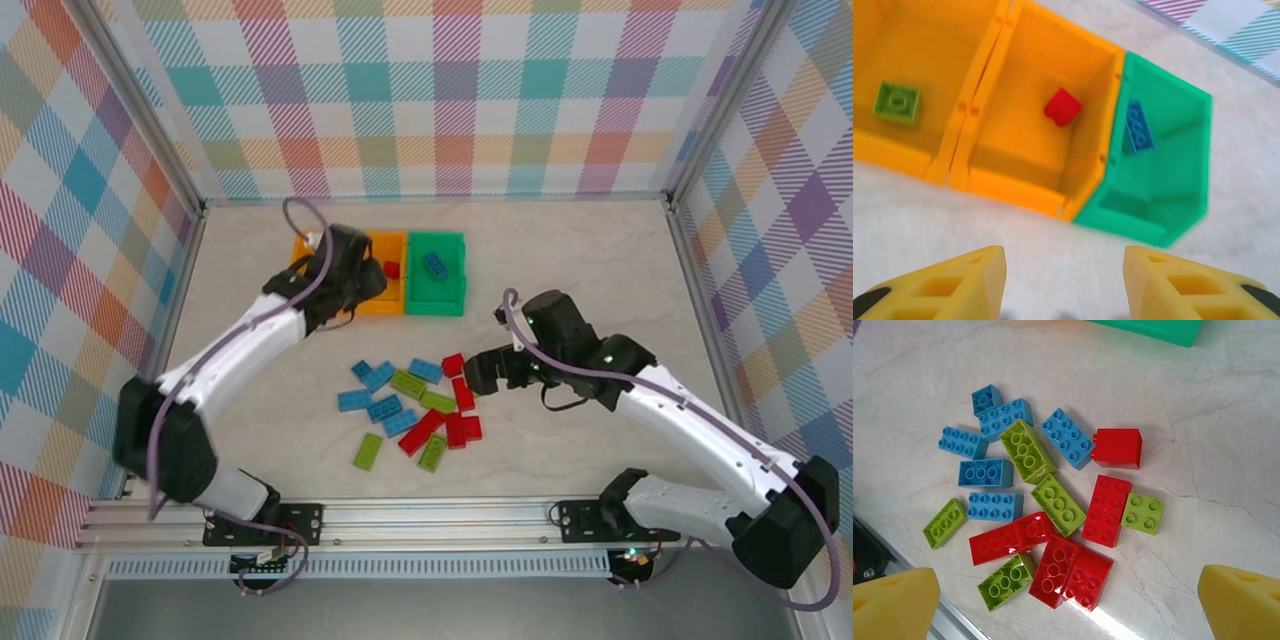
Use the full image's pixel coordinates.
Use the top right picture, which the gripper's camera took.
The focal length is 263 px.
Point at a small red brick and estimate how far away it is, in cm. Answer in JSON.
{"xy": [1063, 106], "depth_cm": 28.2}
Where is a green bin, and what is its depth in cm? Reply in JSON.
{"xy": [1153, 206], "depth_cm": 31.8}
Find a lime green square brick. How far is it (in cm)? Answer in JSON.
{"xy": [896, 102], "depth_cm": 23.2}
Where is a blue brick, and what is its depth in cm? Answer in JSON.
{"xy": [1138, 127], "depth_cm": 32.4}
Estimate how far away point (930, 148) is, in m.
0.25
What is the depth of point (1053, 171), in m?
0.29
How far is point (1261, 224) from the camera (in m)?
0.40
